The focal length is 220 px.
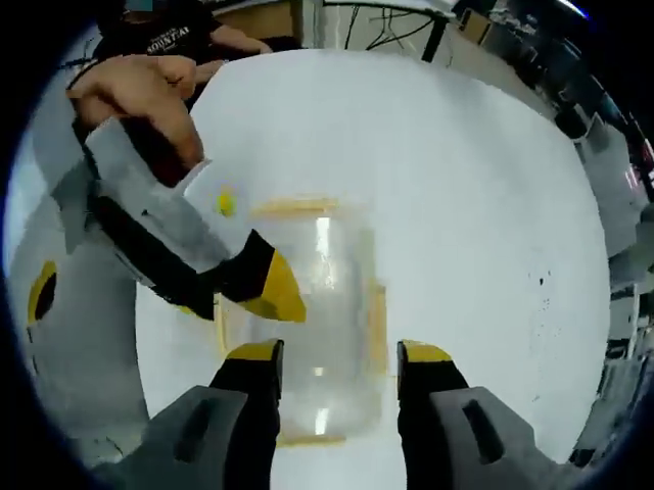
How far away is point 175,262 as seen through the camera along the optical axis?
99 millimetres

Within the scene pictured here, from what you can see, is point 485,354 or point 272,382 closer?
point 272,382

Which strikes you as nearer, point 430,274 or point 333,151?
point 430,274

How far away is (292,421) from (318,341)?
0.319ft

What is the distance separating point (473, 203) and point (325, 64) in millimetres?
359

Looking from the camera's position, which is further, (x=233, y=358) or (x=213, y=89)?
(x=213, y=89)

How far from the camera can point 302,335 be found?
19.4cm

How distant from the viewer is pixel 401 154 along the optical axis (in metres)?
0.250

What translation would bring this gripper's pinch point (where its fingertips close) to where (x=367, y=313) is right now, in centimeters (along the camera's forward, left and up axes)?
(7.4, -2.0, -0.9)

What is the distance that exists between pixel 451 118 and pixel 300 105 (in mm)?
246

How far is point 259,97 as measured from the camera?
0.896 ft

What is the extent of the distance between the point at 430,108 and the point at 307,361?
1.315 feet

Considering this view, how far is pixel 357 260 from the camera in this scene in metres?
0.214

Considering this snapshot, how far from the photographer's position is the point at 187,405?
0.141 feet

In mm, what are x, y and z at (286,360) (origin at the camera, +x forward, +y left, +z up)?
(187, 47, -110)

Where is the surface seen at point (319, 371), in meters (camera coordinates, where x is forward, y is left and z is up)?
(0.185, 0.015, -0.120)

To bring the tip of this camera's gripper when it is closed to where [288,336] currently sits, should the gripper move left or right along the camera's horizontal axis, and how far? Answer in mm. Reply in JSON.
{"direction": "left", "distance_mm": 56}

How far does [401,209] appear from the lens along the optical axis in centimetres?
23.0

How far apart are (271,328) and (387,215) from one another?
16.7cm

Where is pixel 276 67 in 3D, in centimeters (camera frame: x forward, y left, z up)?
(29.9, 11.4, 35.1)

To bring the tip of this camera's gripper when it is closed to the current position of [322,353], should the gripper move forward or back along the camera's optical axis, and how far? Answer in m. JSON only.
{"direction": "forward", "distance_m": 0.063}

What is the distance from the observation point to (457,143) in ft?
0.865

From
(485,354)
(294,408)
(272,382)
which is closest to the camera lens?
(272,382)

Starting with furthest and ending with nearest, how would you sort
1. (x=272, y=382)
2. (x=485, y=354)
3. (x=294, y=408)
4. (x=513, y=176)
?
(x=513, y=176)
(x=485, y=354)
(x=294, y=408)
(x=272, y=382)

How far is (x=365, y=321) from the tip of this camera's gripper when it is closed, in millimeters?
76

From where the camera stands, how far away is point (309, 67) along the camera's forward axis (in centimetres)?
29.8

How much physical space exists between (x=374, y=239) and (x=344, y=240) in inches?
1.21
